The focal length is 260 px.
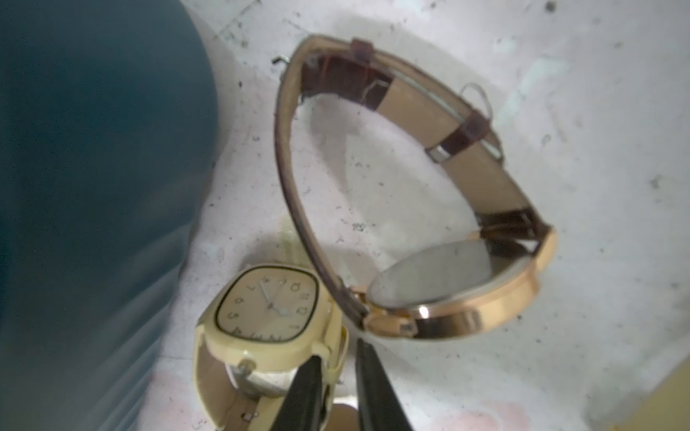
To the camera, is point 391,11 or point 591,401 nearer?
point 391,11

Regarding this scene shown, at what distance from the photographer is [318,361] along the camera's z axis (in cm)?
7.8

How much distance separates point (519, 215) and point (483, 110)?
3.0cm

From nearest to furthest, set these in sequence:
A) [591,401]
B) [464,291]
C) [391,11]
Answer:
1. [464,291]
2. [391,11]
3. [591,401]

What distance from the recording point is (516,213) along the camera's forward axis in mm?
66

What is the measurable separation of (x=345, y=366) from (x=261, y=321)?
48 mm

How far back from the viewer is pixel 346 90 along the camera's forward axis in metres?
0.07

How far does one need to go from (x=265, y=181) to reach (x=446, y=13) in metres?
0.07

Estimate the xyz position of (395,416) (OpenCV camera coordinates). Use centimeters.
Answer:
(1.2, 4.5, 6.4)

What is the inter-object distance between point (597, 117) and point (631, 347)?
0.07m

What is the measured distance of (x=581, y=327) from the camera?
0.09 m

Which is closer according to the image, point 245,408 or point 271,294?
point 271,294

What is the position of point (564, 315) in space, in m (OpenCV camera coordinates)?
(0.071, 0.030, 0.089)

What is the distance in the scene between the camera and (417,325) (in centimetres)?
5.3

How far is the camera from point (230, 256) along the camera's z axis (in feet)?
0.32

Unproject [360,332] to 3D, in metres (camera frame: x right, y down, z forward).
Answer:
(0.006, 0.041, 0.100)

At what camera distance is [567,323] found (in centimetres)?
8.9

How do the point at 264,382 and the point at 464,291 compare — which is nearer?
the point at 464,291

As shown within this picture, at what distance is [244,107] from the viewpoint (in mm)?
84

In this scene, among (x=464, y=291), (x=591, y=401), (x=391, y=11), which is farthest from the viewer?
(x=591, y=401)

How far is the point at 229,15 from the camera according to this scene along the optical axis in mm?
77

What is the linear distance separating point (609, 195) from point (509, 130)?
1.33 inches

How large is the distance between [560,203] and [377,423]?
77 mm
